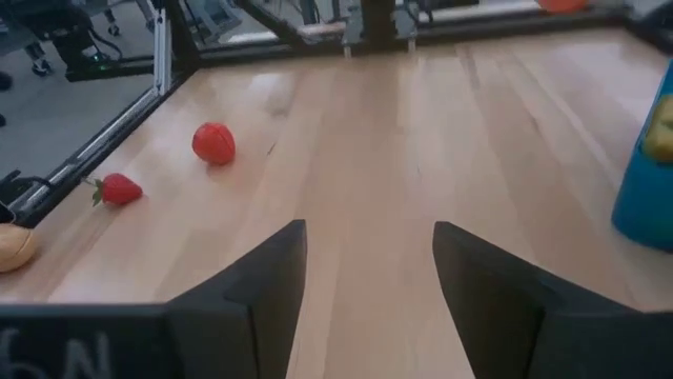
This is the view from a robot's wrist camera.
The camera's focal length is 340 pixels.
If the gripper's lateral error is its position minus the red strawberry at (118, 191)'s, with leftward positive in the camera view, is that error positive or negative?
Negative.

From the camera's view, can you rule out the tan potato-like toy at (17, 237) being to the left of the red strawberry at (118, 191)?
No.

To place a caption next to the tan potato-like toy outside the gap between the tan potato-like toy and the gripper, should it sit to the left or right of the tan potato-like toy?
Left.

